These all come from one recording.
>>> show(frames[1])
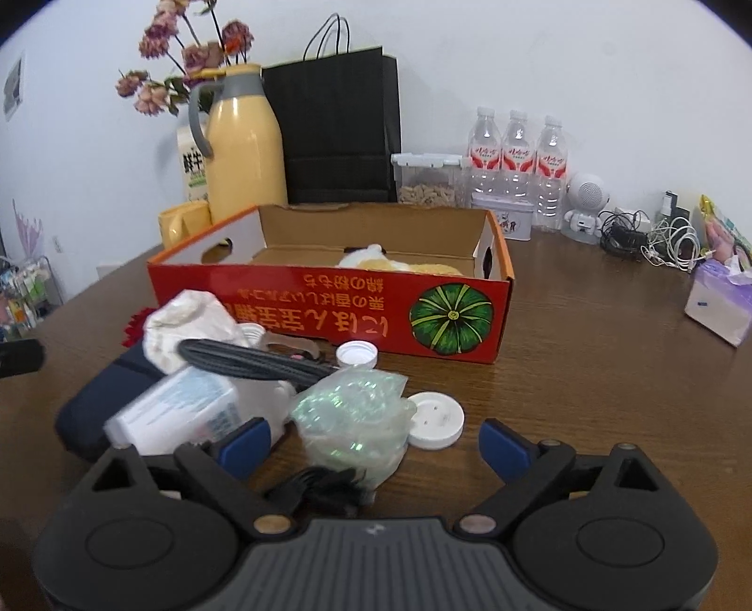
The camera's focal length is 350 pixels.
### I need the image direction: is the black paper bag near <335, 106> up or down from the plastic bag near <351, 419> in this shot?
Up

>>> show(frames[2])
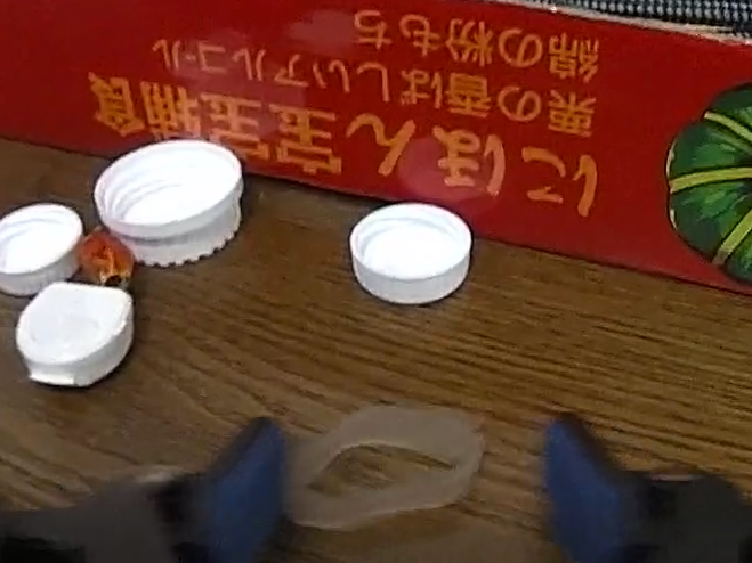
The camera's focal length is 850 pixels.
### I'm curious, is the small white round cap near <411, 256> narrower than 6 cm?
Yep

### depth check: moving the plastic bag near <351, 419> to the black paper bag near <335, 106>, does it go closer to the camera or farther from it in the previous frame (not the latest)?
Farther

